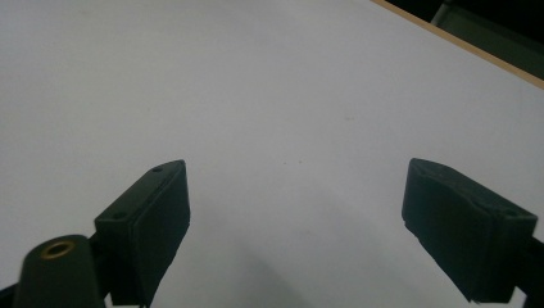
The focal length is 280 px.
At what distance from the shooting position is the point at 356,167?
191 mm

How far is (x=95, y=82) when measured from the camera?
19.4cm

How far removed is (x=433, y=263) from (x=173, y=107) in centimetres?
18.9

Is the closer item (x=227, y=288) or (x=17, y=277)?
(x=17, y=277)

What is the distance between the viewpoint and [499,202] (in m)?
0.068

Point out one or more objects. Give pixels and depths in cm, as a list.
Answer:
- bare white sheet [270, 82]: 23.1 cm

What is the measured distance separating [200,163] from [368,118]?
0.139m

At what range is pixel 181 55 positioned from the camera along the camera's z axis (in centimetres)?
23.1

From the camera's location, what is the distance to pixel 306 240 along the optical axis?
0.496 feet

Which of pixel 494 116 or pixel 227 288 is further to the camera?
pixel 494 116

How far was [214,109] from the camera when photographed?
0.200 metres

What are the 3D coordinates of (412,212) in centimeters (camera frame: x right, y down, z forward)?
(4.6, 1.9, 9.0)

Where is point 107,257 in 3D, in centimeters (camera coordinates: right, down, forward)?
(-3.8, 2.4, 6.4)

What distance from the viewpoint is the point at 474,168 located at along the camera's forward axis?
214mm

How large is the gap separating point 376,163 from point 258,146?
3.32 inches

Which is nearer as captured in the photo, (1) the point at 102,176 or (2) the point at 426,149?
(1) the point at 102,176

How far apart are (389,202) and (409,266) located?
40mm

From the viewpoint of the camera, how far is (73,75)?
19.4 centimetres
